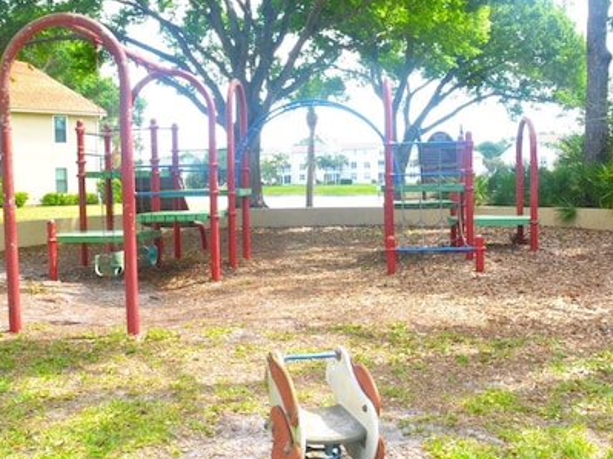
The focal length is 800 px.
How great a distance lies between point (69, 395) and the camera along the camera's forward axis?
5003mm

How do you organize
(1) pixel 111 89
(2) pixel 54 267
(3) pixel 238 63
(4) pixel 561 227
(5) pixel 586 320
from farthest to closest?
(1) pixel 111 89 > (3) pixel 238 63 > (4) pixel 561 227 > (2) pixel 54 267 > (5) pixel 586 320

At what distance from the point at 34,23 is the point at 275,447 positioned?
4.45 meters

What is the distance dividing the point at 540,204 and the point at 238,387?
35.6 ft

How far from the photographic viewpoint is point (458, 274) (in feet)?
31.7

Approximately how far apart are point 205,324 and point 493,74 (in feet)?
94.4

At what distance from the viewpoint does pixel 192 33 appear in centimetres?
2263

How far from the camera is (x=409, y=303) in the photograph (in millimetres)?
8004

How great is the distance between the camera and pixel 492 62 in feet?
103

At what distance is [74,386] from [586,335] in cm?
399

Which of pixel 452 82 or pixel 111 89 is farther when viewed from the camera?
pixel 111 89

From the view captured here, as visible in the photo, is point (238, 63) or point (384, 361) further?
point (238, 63)

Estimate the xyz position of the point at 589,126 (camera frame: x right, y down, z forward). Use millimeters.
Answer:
(5003, -1823, 14253)

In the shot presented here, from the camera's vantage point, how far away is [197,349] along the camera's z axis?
20.3 feet

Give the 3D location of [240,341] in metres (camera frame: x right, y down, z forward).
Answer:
(-0.53, 0.90, 6.42)

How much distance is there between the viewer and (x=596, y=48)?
14308 millimetres

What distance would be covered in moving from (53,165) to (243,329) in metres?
30.8

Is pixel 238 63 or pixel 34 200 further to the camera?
pixel 34 200

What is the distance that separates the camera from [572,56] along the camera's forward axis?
3008cm

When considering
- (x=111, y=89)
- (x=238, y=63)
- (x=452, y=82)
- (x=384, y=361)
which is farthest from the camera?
(x=111, y=89)

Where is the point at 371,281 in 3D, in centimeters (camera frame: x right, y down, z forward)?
(76, 61, 945)

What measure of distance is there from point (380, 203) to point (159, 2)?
27.8 ft

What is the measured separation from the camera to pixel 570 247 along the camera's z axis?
37.0ft
